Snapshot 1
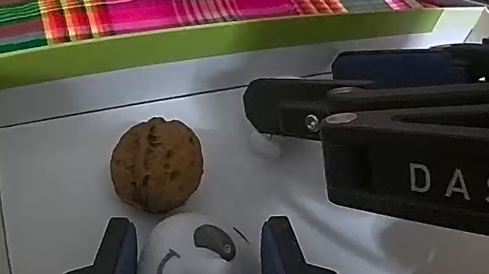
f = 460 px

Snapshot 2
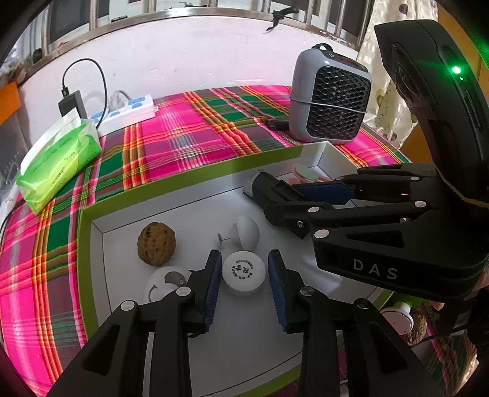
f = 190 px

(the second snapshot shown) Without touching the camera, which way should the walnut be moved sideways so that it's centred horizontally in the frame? right
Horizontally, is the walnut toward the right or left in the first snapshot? left
